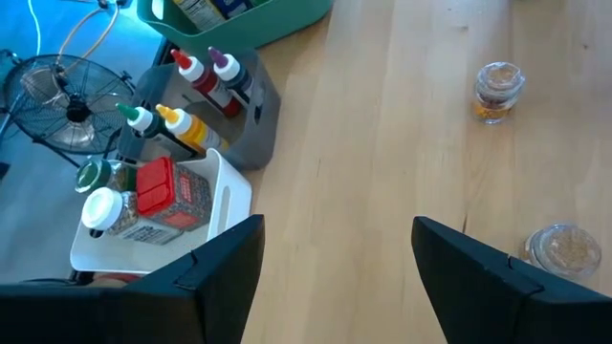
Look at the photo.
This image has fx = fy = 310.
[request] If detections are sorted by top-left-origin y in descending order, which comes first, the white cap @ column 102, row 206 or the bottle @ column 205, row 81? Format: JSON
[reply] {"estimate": "the white cap"}
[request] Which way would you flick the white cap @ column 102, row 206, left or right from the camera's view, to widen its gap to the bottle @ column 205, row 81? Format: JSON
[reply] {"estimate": "left"}
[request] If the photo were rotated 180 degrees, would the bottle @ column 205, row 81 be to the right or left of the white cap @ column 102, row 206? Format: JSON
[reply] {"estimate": "left"}
